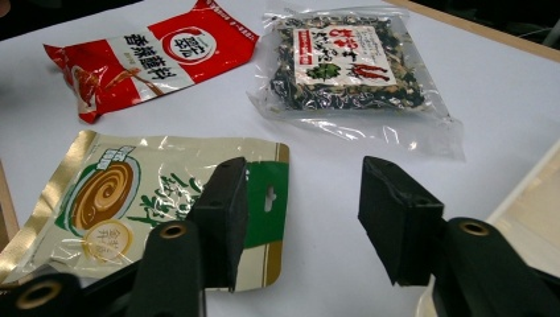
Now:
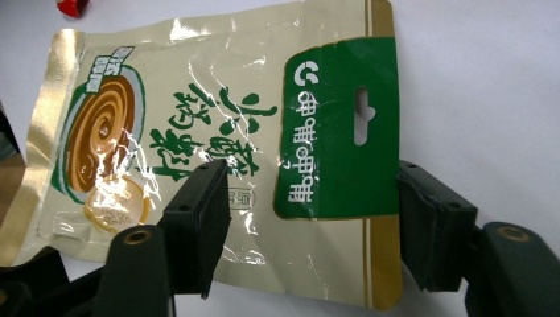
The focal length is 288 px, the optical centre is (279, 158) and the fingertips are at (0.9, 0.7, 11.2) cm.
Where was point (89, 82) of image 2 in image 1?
[99, 163]
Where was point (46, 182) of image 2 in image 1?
[50, 223]
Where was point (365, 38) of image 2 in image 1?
[274, 162]
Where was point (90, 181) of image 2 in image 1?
[90, 223]
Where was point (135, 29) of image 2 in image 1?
[137, 137]
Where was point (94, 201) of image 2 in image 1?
[91, 236]
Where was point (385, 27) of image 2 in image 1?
[284, 157]
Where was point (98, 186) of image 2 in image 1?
[96, 226]
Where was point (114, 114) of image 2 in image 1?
[116, 183]
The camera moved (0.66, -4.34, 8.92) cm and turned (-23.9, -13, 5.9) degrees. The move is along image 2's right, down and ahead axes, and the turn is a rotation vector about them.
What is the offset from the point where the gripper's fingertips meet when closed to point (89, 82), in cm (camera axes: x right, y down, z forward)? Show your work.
Match in image 1: (99, 163)
Lens distortion: small
Corrected for the turn = (99, 163) rotated by (23.9, 13, -5.9) degrees = (167, 58)
Parallax in x = 167 - 89 = 78 px
Pixels from centre = 167 - 279 = -112 px
Depth = (focal length * move right - pixels from centre * move ahead) / parallax = (288 * 0.66 - (-112) * 8.92) / 78 = (190.08 - (-999.04)) / 78 = 1189.12 / 78 = 15.2 cm
Right of the camera = (x - centre x) * depth / focal length = (89 - 279) * 15.2 / 288 = -10.0 cm
Down from the camera = (y - centre y) * depth / focal length = (82 - 158) * 15.2 / 288 = -4.0 cm
Offset = (right, down, depth) - fingertips = (-10.0, -4.0, 15.2) - (0.9, 0.7, 11.2) = (-10.9, -4.7, 4.0) cm
Between the fingers? no
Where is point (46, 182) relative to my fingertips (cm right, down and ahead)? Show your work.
Match in image 1: (50, 223)
Lens distortion: small
Corrected for the turn = (50, 223) rotated by (23.9, 13, -5.9) degrees = (146, 117)
Parallax in x = 146 - 46 = 100 px
Pixels from centre = 146 - 279 = -133 px
Depth = (focal length * move right - pixels from centre * move ahead) / parallax = (288 * 0.66 - (-133) * 8.92) / 100 = (190.08 - (-1186.36)) / 100 = 1376.44 / 100 = 13.8 cm
Right of the camera = (x - centre x) * depth / focal length = (46 - 279) * 13.8 / 288 = -11.2 cm
Down from the camera = (y - centre y) * depth / focal length = (182 - 158) * 13.8 / 288 = 1.2 cm
Offset = (right, down, depth) - fingertips = (-11.2, 1.2, 13.8) - (0.9, 0.7, 11.2) = (-12.1, 0.5, 2.6) cm
Between the fingers? no
